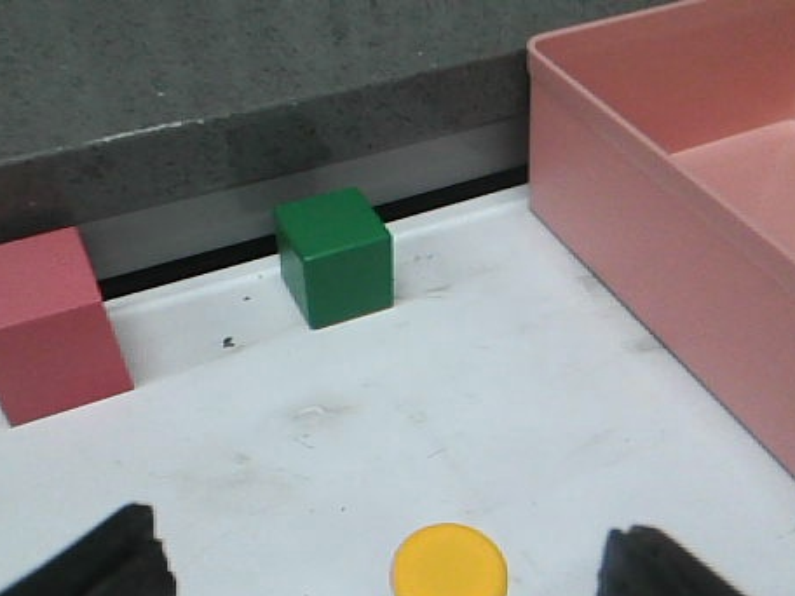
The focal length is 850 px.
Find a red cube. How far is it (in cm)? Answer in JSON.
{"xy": [33, 321], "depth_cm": 37.1}
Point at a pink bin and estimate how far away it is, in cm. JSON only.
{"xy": [745, 157], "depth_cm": 55.8}
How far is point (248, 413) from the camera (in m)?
0.41
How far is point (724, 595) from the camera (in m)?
0.09
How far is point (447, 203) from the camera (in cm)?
53.1
